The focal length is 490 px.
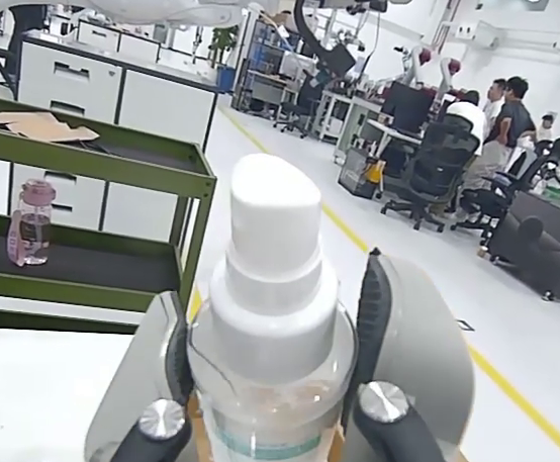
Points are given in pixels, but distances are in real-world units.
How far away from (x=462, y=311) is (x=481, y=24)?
508.4 cm

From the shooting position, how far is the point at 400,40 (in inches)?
249.72

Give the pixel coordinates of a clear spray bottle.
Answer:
(266, 388)

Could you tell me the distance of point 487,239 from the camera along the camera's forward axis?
13.207ft

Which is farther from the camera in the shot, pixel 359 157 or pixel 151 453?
pixel 359 157

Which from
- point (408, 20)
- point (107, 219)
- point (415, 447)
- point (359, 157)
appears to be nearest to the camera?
point (415, 447)

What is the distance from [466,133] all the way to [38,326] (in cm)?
368.5

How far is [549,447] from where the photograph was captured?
5.365 ft

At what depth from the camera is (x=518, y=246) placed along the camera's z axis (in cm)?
338.8

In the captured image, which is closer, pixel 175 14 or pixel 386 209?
pixel 175 14

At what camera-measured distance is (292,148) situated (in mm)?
5646

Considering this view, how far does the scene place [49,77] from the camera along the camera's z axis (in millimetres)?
1795

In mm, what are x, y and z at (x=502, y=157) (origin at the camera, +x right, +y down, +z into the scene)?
(1930, -652, 4252)

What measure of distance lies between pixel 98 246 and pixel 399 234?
105.49 inches

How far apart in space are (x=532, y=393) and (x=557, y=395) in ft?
0.474

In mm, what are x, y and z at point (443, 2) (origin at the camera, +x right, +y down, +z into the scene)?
(2080, -2949, 6475)

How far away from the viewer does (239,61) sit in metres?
6.306

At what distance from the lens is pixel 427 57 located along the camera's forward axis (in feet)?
18.207
